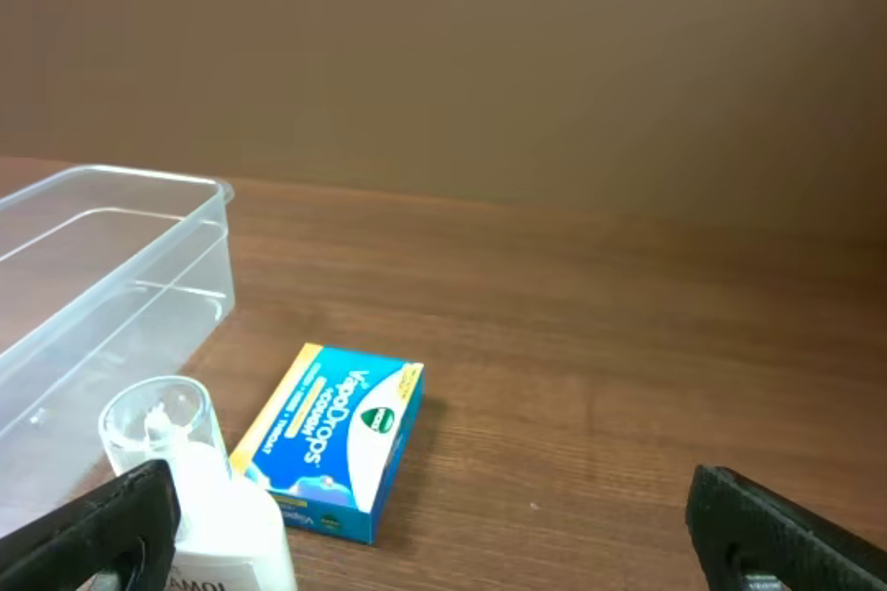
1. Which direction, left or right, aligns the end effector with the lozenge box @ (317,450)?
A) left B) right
A
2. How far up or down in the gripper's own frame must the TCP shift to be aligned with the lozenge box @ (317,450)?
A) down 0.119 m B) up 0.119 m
A
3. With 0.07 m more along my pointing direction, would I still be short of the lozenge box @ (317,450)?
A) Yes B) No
A
